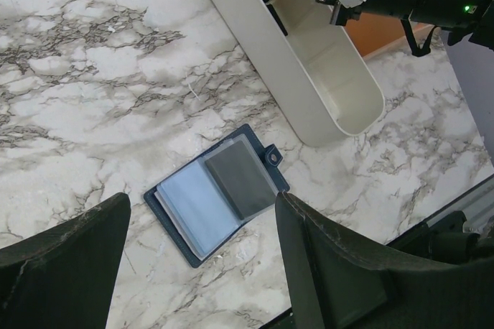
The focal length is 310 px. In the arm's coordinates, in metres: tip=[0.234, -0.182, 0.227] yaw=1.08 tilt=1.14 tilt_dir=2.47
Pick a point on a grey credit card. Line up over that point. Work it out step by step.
Grey credit card: at (240, 177)
Where the gripper would land: (139, 220)
Offset right in the picture ≈ 0.110 m
Offset up in the picture ≈ 0.050 m
Picture right, in the arm's axes = (cos(yaw), sin(yaw)) = (cos(1.08), sin(1.08)) = (0.471, 0.882)
Picture up, in the arm's axes = (-sin(yaw), cos(yaw)) = (-0.882, 0.471)
Move = offset right × picture right + offset up × picture up = 0.110 × (0.471, 0.882) + 0.050 × (-0.882, 0.471) = (0.008, 0.121) m
Goal = tip + move = (0.234, -0.182) + (0.008, 0.121) = (0.242, -0.061) m
Length of the move = √(0.008² + 0.121²) = 0.121 m
Lined up already (within 0.02 m)? 0.121 ≥ 0.02, so no
